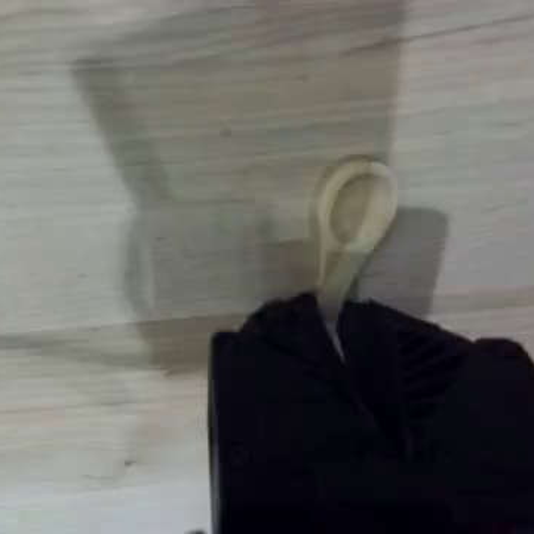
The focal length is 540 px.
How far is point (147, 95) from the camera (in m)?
0.156
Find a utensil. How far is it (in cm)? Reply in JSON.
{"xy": [352, 223], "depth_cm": 18.3}
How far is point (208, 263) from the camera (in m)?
0.187
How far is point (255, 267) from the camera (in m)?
0.189
